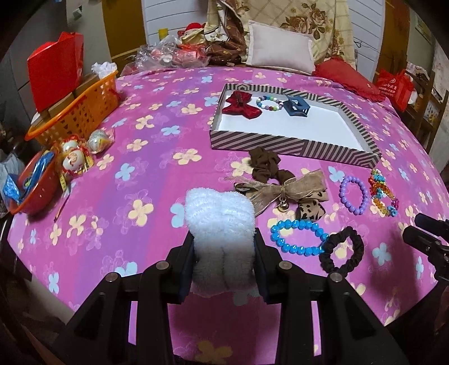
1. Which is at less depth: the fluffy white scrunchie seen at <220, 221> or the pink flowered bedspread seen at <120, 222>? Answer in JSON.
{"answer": "fluffy white scrunchie"}
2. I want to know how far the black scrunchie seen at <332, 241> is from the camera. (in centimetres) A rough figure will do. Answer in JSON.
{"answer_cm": 16}
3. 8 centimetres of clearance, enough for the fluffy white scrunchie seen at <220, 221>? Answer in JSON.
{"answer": true}
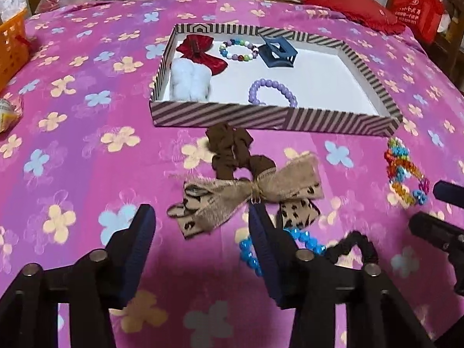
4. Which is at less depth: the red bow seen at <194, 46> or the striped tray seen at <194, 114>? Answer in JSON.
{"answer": "striped tray"}
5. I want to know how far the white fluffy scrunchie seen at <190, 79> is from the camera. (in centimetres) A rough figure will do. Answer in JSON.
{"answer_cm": 25}
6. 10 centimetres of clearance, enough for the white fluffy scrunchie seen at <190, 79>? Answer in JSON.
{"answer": true}
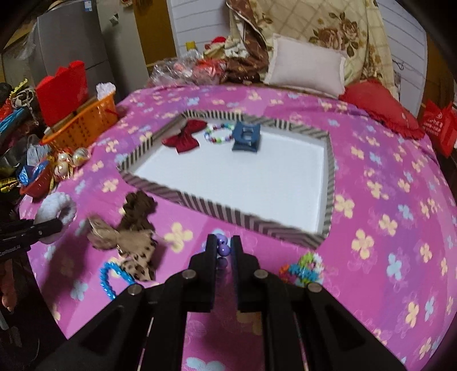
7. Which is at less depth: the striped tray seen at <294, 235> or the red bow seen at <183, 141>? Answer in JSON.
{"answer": "striped tray"}
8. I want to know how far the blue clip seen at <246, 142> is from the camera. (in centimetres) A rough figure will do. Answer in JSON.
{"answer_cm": 28}
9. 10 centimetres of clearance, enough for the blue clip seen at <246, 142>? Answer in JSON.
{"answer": true}
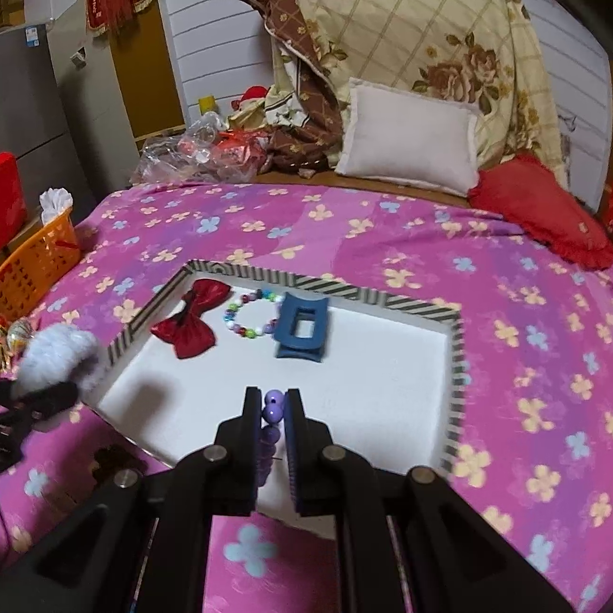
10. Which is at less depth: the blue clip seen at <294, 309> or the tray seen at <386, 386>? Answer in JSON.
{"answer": "tray"}
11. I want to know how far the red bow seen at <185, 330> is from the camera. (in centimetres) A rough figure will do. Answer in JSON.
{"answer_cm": 30}
